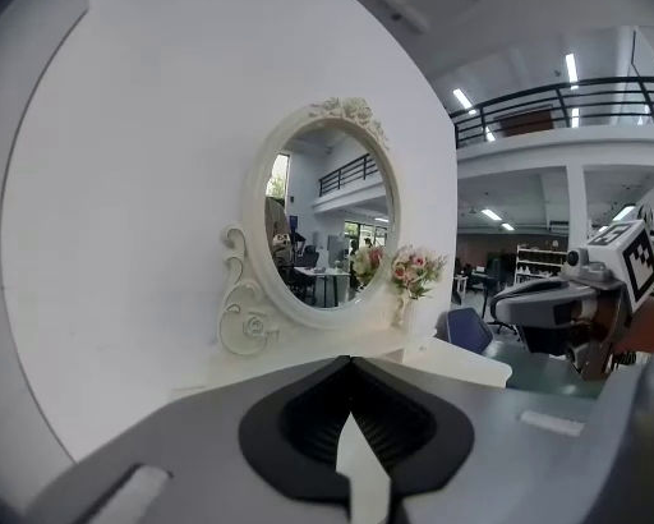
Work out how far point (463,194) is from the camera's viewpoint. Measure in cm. Approx. 342.5 cm.
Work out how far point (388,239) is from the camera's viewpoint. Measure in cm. Approx. 65.8 cm.
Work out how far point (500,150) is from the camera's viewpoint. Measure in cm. Approx. 176.7 cm.
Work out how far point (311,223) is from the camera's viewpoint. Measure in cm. Approx. 51.7 cm.
